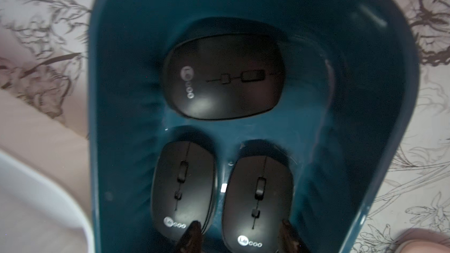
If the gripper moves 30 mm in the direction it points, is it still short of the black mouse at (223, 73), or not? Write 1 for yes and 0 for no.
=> 1
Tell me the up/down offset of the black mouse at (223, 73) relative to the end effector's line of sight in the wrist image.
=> Approximately 64 mm up.
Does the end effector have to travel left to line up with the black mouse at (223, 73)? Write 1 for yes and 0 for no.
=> 1
